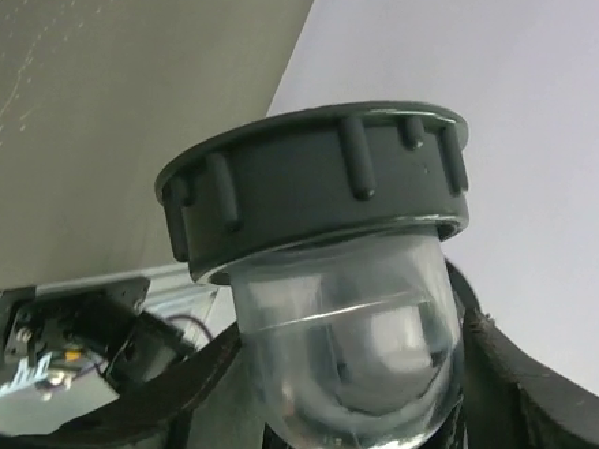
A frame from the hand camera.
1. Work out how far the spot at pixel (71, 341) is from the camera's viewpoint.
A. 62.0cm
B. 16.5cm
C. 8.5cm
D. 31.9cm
A.
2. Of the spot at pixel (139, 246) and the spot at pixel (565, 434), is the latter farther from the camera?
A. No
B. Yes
A.
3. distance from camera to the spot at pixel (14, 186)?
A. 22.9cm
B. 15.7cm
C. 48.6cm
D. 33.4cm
C.
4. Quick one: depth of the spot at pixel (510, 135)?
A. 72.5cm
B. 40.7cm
A.
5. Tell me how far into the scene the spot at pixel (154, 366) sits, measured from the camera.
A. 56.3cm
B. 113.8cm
A.
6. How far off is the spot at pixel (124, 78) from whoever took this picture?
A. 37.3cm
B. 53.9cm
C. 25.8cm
B.
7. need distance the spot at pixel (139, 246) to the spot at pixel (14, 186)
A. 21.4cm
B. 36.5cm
A.
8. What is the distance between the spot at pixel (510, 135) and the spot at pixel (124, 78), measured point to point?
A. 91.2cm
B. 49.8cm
B.
